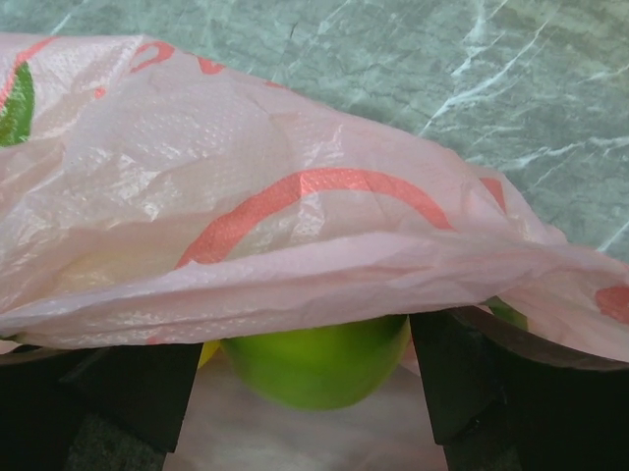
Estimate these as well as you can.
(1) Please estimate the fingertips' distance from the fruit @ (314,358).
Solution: approximately 4.3 centimetres
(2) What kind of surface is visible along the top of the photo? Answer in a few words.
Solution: Grey-green marbled surface with white veins
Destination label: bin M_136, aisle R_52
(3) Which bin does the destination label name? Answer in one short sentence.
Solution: The label names bin M_136.
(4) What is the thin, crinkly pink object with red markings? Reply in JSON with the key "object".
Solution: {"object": "plastic bag"}
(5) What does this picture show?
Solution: A black gripper is positioned around a smooth green fruit at the opening of a pink plastic bag with red printing, on a grey-green marbled surface.
